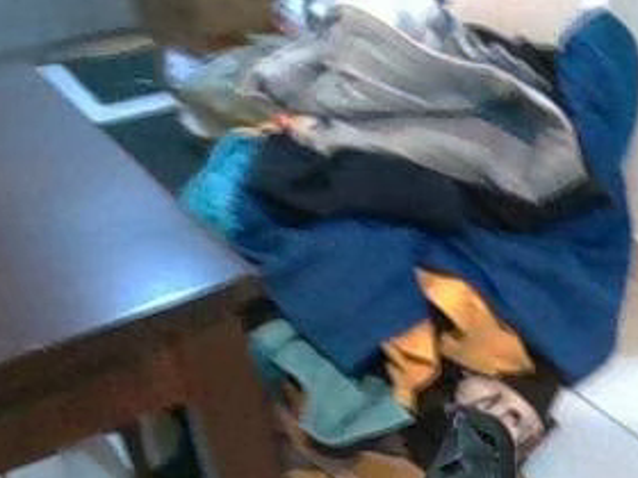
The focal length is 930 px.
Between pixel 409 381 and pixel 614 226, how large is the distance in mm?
210

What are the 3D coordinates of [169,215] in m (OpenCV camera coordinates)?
(-0.094, -0.013, 0.634)

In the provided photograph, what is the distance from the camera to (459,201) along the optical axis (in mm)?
682

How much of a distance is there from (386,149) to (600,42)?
0.23 metres

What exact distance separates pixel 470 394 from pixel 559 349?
0.251 feet

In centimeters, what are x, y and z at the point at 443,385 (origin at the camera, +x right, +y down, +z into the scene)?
(9.5, 11.3, 69.8)

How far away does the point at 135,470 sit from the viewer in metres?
1.22

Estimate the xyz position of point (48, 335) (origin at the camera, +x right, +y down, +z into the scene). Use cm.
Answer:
(-13.6, 5.2, 50.4)

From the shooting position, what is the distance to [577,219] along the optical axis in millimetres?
713

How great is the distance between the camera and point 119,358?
1.706 feet

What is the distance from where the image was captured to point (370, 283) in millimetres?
683

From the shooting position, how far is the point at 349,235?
69.8 centimetres

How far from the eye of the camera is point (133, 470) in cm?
123.2

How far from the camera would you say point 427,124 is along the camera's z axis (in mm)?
697

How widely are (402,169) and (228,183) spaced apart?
0.630 ft

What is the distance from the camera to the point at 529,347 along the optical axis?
686mm
